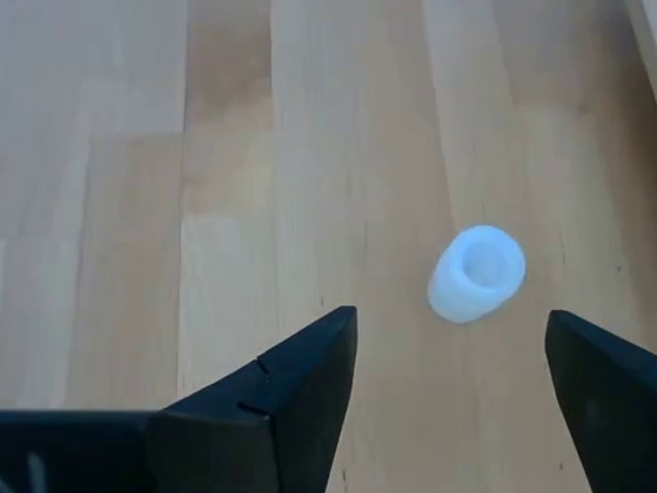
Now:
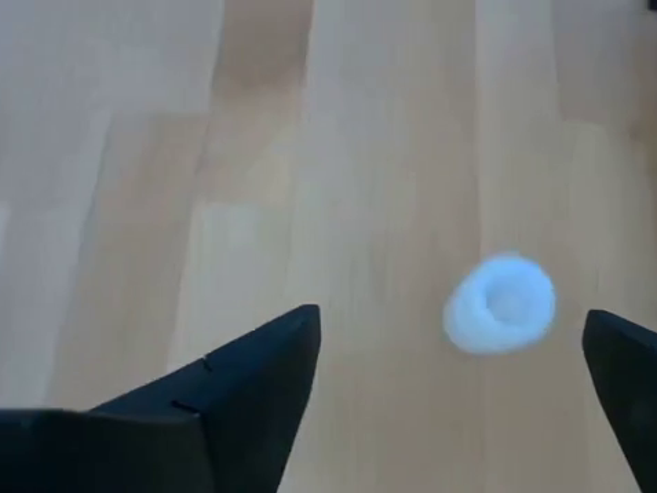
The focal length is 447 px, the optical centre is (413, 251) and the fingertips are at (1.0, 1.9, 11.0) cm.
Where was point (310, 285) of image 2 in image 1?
[301, 282]
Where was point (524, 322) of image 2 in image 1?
[500, 283]
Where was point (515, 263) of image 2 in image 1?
[486, 231]
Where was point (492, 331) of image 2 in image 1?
[473, 295]
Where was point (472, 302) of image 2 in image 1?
[452, 271]
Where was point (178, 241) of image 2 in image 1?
[171, 255]
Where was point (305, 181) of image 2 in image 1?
[284, 185]
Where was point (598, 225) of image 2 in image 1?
[557, 196]
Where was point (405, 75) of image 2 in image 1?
[365, 75]
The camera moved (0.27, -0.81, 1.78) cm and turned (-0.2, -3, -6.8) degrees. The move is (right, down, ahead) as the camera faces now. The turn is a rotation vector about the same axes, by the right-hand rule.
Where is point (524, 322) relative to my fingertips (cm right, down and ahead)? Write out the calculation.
Match in image 1: (500, 283)
Lens distortion: small
Without the rotation = (500, 283) rotated by (0.2, 3, 6.8) degrees = (520, 293)
Shift in y = 293 - 322 = -29 px
Pixels from centre = 293 - 251 = 42 px
Depth = (focal length * move down - pixels from centre * move ahead) / shift = (447 * (-0.81) - 42 * 1.78) / (-29) = (-362.07 - 74.76) / (-29) = -436.83 / (-29) = 15.1 cm
Right of the camera = (x - centre x) * depth / focal length = (524 - 413) * 15.1 / 447 = 3.7 cm
Down from the camera = (y - centre y) * depth / focal length = (322 - 251) * 15.1 / 447 = 2.4 cm
From the fingertips = (right, down, depth) - fingertips = (3.7, 2.4, 15.1) - (1.0, 1.9, 11.0) = (2.7, 0.5, 4.1) cm
Between the fingers? no
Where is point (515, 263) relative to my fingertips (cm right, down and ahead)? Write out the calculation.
Match in image 1: (486, 231)
Lens distortion: small
Without the rotation = (486, 231) rotated by (0.2, 3, 6.8) degrees = (512, 240)
Shift in y = 240 - 263 = -23 px
Pixels from centre = 240 - 251 = -11 px
Depth = (focal length * move down - pixels from centre * move ahead) / shift = (447 * (-0.81) - (-11) * 1.78) / (-23) = (-362.07 - (-19.58)) / (-23) = -342.49 / (-23) = 14.9 cm
Right of the camera = (x - centre x) * depth / focal length = (515 - 413) * 14.9 / 447 = 3.4 cm
Down from the camera = (y - centre y) * depth / focal length = (263 - 251) * 14.9 / 447 = 0.4 cm
From the fingertips = (right, down, depth) - fingertips = (3.4, 0.4, 14.9) - (1.0, 1.9, 11.0) = (2.4, -1.5, 3.9) cm
Between the fingers? no
